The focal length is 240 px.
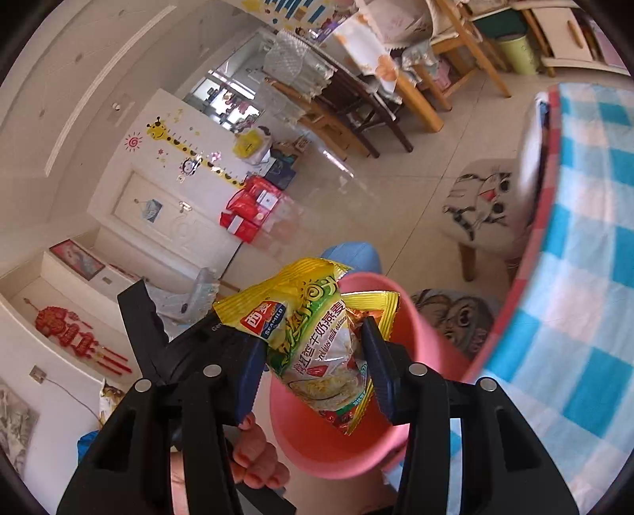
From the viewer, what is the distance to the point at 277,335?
10.3 cm

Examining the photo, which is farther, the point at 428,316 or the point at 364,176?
the point at 364,176

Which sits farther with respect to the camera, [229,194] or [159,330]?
[229,194]

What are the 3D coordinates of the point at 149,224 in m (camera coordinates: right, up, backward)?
(-2.265, 0.502, -2.666)

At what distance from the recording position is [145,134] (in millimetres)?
2293

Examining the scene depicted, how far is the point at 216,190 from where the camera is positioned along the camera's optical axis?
114.60 inches

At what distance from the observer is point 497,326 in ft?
0.562

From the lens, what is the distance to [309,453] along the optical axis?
7.69 inches

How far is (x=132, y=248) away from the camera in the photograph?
2.537 meters

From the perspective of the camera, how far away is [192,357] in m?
0.123

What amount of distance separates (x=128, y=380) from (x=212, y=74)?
439.9 centimetres

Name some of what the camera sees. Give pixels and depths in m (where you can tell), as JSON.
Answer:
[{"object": "cartoon cat cushion", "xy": [484, 202], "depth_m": 0.436}, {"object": "giraffe height sticker", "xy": [174, 139], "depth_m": 2.507}, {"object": "white door", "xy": [159, 210], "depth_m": 2.685}, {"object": "blue-and-white checked cloth", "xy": [587, 254]}]

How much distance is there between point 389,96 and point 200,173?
262.0cm

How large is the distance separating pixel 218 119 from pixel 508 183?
417.3 centimetres

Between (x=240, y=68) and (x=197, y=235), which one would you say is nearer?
(x=197, y=235)

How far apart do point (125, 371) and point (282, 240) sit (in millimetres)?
1616

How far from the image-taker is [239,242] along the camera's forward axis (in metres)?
3.215

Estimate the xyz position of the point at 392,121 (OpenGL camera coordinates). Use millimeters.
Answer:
(395, 754, -1103)
